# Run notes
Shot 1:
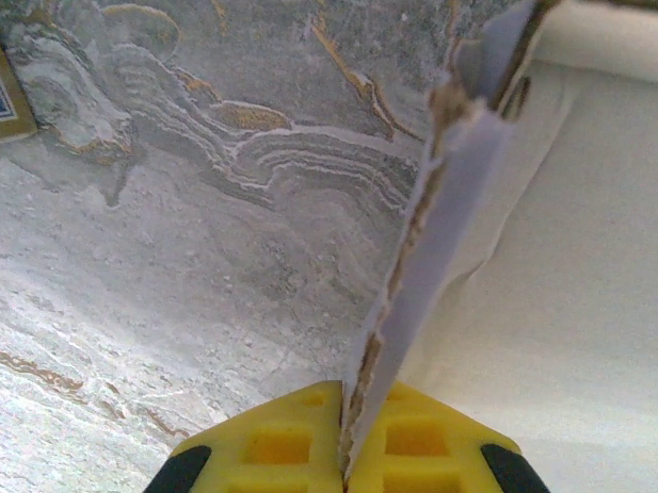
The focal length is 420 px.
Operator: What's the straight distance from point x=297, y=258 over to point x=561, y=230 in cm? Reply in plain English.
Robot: Somewhere around 6.0 cm.
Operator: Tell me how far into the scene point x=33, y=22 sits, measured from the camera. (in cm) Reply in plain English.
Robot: It's 8.7 cm away.
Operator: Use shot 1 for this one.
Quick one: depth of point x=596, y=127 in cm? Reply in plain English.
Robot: Around 7.9 cm.
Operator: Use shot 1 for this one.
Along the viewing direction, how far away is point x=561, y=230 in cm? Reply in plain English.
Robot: The camera is 9.0 cm from point x=561, y=230.
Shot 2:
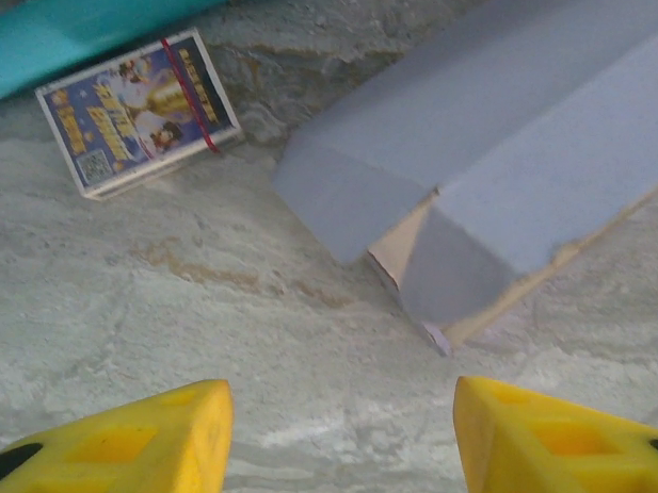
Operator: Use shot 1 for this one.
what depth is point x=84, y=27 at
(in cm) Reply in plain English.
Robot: 8.6 cm, roughly.
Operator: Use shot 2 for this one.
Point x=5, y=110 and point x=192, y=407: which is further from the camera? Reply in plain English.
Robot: Point x=5, y=110 is further away.
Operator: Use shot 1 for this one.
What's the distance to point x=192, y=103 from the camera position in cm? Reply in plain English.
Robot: The camera is 8.9 cm from point x=192, y=103.
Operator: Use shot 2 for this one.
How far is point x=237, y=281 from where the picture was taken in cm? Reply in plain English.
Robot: It's roughly 23.5 cm from the lens.
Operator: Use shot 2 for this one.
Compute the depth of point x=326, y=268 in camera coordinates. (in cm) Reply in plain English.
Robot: Roughly 23.8 cm from the viewpoint.
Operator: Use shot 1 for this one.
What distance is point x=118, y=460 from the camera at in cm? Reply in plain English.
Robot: 14.4 cm, roughly.
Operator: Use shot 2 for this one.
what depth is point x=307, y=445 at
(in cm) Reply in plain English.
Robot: About 23.6 cm.
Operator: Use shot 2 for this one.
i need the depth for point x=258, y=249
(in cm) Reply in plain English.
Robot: The camera is 23.6 cm from point x=258, y=249.
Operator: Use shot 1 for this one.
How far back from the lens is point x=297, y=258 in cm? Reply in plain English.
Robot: That's 10.0 cm.
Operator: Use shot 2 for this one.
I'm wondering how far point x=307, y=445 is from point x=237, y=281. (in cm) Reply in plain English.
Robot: They're about 10.1 cm apart.
